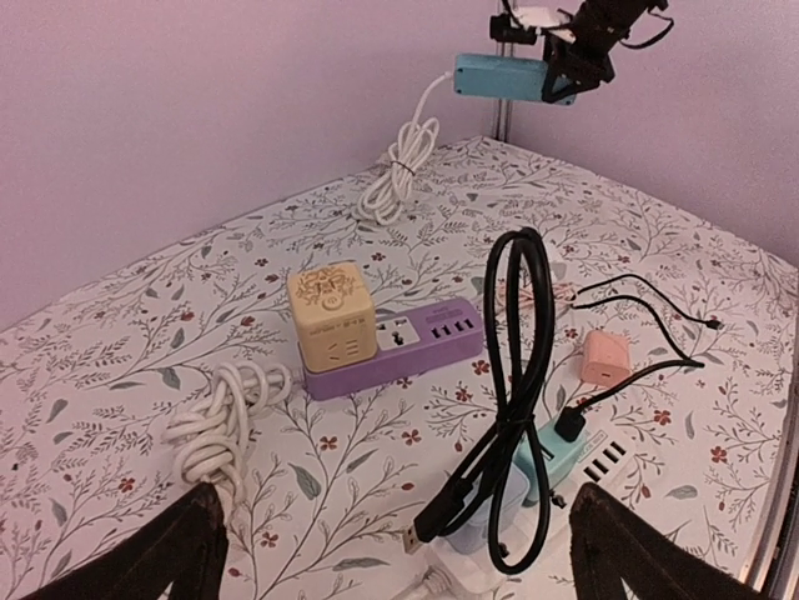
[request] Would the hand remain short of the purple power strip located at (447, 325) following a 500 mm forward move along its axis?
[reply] no
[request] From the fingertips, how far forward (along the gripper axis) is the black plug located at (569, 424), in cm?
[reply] about 9.9 cm
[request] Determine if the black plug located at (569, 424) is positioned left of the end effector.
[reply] no
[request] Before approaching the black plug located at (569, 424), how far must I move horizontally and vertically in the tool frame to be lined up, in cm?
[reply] right by 9.3 cm / down by 6.5 cm
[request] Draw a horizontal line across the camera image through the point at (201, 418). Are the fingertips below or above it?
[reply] below
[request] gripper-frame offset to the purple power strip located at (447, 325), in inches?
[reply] right by 1.7 in / down by 3.5 in / forward by 10.0 in
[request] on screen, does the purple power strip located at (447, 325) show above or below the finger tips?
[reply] above
